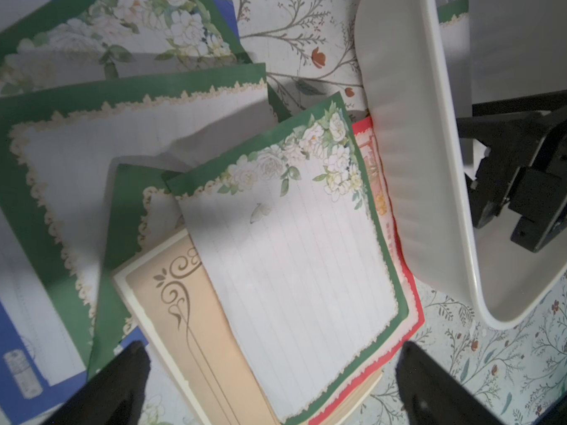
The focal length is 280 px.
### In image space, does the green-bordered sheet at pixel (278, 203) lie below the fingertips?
no

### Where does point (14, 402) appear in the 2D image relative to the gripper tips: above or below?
below

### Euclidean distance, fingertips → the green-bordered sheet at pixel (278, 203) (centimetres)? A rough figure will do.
7

